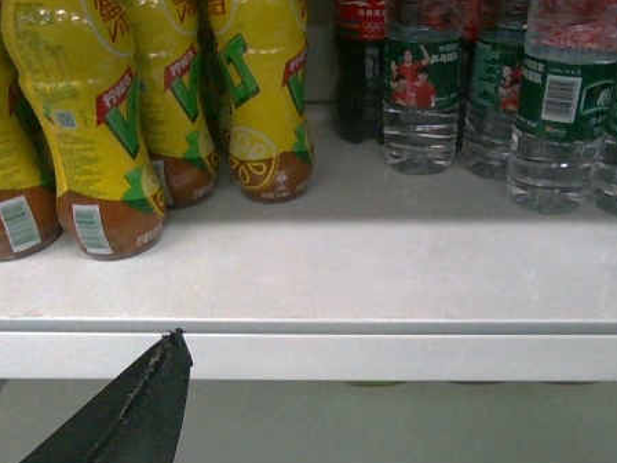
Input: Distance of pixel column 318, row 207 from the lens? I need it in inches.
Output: ~17.0in
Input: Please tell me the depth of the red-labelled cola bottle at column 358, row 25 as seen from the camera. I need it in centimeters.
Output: ~47.3cm
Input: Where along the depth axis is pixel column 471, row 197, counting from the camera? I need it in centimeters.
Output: ~43.5cm
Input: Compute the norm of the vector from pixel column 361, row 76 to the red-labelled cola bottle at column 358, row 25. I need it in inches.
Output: ~1.7in
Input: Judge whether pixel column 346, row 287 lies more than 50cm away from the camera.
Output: no
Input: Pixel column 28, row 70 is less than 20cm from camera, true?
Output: no
